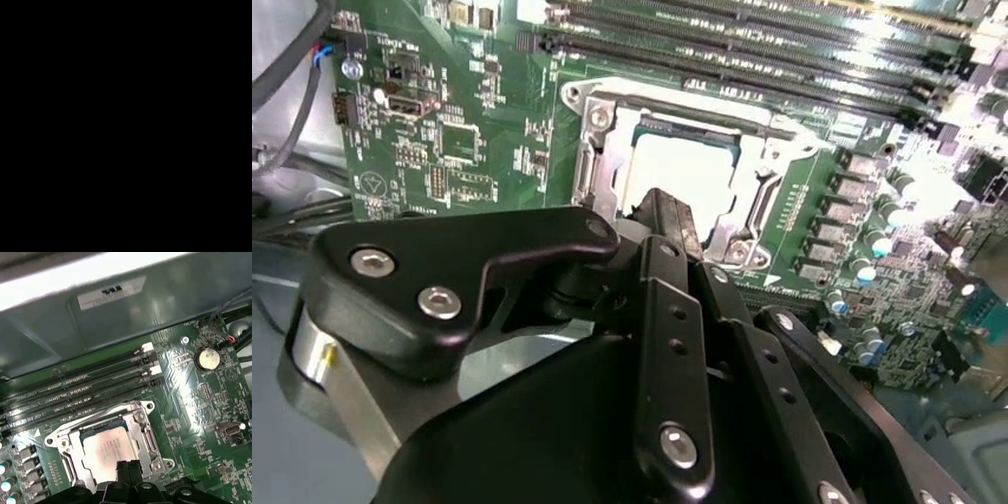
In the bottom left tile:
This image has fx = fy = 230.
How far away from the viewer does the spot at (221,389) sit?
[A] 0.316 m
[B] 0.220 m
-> B
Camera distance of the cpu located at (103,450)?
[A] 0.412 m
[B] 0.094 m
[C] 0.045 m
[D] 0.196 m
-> D
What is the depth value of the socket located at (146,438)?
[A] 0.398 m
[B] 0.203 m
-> B
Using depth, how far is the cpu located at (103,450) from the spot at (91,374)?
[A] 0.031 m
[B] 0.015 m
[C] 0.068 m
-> C
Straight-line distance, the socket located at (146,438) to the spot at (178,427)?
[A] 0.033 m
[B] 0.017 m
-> A
